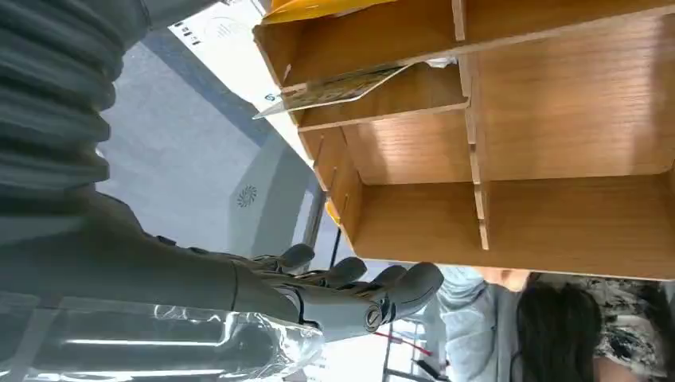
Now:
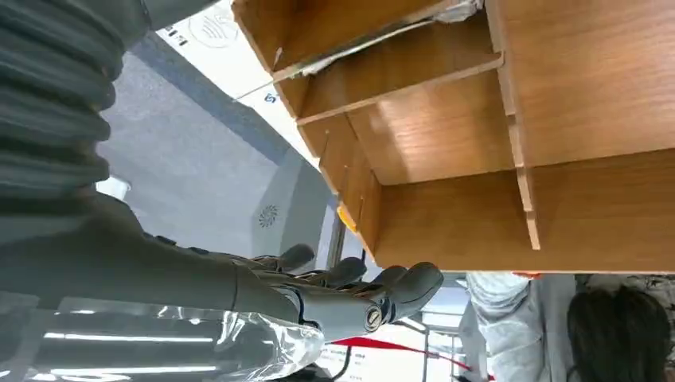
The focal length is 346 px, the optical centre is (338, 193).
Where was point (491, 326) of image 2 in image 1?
[451, 314]
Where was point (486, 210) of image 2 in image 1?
[450, 214]
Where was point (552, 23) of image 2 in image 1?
[512, 71]
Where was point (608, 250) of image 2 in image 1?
[539, 254]
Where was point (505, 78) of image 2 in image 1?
[469, 116]
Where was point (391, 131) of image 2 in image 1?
[376, 140]
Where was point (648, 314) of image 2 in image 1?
[585, 310]
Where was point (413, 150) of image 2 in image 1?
[394, 157]
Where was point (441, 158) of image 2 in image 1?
[417, 167]
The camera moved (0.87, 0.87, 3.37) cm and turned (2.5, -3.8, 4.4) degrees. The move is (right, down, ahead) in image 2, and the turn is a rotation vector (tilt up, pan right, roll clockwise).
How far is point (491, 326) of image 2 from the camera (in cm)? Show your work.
In image 1: (451, 314)
Lens distortion: small
Corrected for the turn = (451, 314) rotated by (-2.5, 3.8, -4.4) degrees = (489, 324)
Parallax in x = 489 − 491 = -2 px, too small to triangulate
Estimated depth ≈ 61.5 cm
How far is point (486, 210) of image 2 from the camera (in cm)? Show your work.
In image 1: (450, 214)
Lens distortion: small
Corrected for the turn = (450, 214) rotated by (-2.5, 3.8, -4.4) degrees = (478, 220)
Parallax in y = 220 − 210 = 10 px
Pixels from centre = 220 − 193 = 27 px
Depth = (focal length × move down − pixels from centre × move ahead) / parallax = (346 × 0.87 − 27 × 3.37) / 10 = (301.02 − 90.99) / 10 = 210.03 / 10 = 21.0 cm
